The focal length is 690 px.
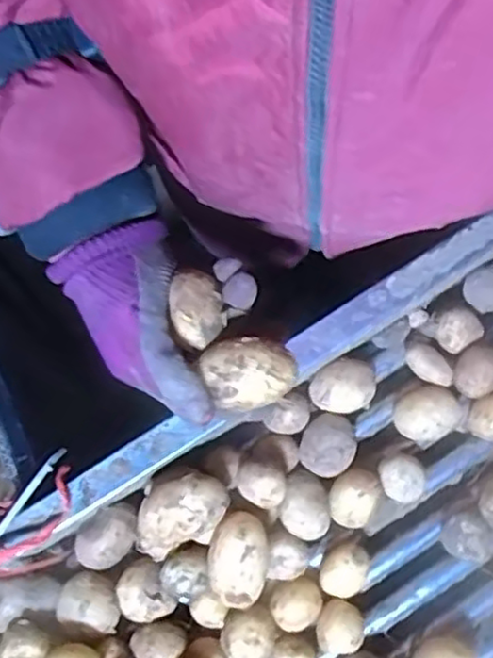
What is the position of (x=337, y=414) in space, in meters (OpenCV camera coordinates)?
(0.066, 0.062, 0.496)

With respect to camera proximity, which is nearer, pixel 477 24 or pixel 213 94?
pixel 477 24

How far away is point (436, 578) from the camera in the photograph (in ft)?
1.659

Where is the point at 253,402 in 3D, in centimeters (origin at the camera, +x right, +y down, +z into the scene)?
(0.4, 4.2, 39.4)

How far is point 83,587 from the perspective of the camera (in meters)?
0.478

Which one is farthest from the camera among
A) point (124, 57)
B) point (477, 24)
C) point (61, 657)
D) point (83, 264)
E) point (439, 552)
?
point (439, 552)

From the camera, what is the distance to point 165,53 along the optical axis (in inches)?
10.39

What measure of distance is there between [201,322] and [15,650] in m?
0.245

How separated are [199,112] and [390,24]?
9.9cm

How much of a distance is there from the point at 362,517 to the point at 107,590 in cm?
18.5

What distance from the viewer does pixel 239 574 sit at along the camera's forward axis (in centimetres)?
44.7

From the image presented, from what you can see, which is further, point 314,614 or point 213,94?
point 314,614

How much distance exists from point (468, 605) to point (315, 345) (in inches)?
8.68

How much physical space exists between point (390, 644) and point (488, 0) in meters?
0.446

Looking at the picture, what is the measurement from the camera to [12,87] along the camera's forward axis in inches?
14.36

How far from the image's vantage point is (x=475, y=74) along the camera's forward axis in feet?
0.802

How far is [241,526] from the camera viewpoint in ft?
1.488

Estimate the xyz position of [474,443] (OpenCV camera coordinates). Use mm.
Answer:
(174, 88, 527)

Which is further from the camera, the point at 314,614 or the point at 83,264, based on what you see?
the point at 314,614

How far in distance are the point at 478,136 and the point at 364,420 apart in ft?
0.944

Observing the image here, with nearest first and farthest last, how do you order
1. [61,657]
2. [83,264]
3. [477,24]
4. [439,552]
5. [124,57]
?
[477,24] < [124,57] < [83,264] < [61,657] < [439,552]

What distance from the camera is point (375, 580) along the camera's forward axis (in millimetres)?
507

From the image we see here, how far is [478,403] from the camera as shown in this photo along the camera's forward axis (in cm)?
51.2
